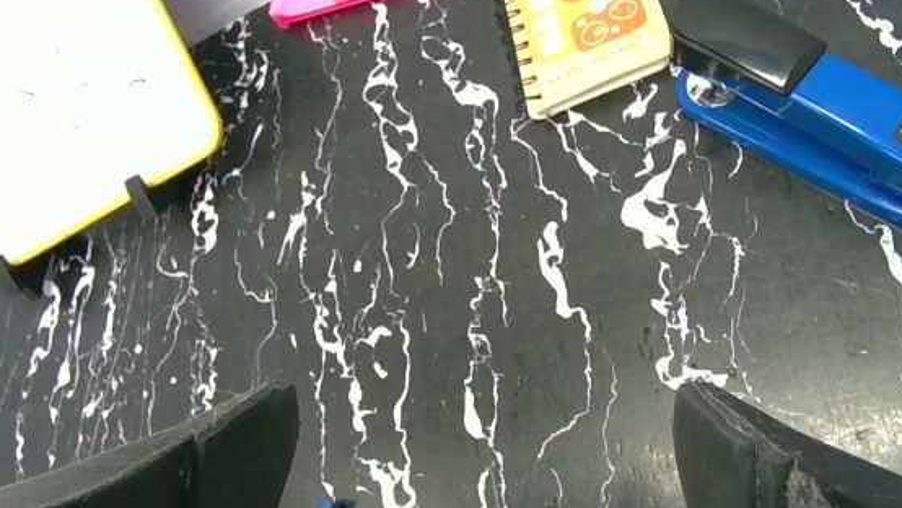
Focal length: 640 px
To shove the blue stapler toward the middle of the image, which side of it do you press on, right or left?
[1] left
[2] right
=> [2]
Is the gripper's left side, from the camera's view, the side facing the blue stapler?
[1] no
[2] yes
=> [1]
